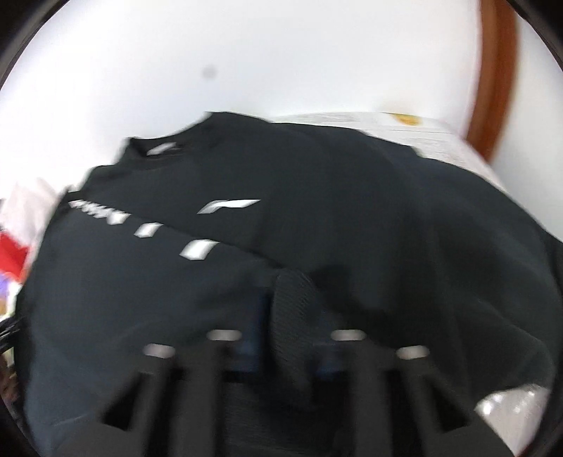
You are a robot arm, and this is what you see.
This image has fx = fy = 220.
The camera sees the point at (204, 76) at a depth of 23.3 centimeters.
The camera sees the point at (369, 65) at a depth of 22.4 centimeters.
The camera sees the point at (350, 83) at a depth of 25.1 centimeters.
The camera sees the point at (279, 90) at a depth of 26.4 centimeters.
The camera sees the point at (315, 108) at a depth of 28.7 centimeters.
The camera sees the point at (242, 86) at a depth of 25.5 centimeters.
